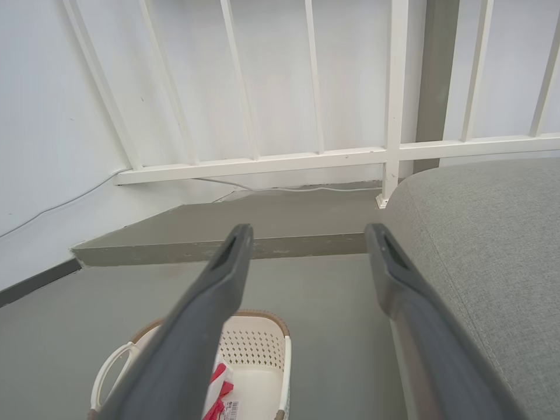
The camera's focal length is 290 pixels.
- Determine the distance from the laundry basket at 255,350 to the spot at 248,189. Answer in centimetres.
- 67.2 cm
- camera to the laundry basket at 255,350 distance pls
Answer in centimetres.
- 54.9 cm
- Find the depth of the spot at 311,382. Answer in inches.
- 20.7 in
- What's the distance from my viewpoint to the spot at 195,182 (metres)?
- 1.096 m
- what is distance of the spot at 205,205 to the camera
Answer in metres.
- 1.087 m
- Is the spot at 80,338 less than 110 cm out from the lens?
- Yep
